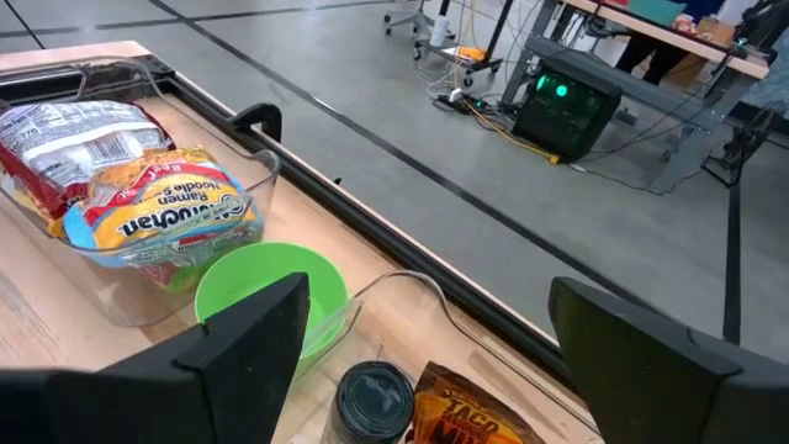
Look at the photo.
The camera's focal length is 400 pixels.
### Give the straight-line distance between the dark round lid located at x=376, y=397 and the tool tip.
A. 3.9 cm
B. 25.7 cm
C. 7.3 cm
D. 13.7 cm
D

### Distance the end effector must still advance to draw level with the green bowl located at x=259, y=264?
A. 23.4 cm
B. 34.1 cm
A

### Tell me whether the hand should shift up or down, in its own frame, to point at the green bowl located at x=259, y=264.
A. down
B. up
A

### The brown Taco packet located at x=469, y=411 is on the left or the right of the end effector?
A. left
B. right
B

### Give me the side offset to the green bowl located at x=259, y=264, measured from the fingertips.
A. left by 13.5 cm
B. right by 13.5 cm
A

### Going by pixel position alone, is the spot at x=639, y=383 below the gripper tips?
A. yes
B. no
A

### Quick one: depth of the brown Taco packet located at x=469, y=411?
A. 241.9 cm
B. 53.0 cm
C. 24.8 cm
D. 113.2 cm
C

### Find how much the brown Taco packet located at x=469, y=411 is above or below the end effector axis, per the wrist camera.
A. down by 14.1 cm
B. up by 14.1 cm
A

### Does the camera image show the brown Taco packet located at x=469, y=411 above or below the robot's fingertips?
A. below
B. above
A

